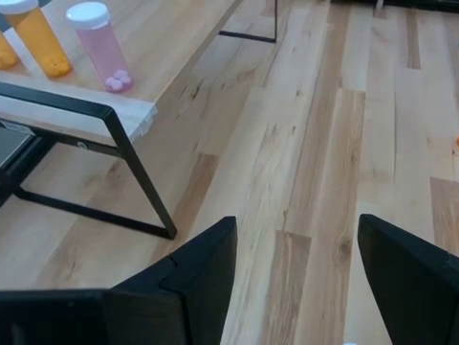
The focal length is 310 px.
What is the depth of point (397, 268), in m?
0.079
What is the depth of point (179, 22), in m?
0.319
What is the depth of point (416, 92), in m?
0.486
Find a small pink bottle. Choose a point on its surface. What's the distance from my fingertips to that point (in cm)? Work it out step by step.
Where the fingertips would meet: pixel (297, 230), depth: about 11.0 cm
Small pink bottle: pixel (88, 15), depth: about 20.6 cm
Ahead = object depth - fingertip depth = 20.6 - 11.0 = 9.6 cm
Right of the fingertips: about -13.2 cm
Down from the fingertips: about -12.7 cm
Distance = sqrt(ahead^2 + right^2 + down^2) = sqrt(9.6^2 + (-13.2)^2 + (-12.7)^2) = 20.7 cm
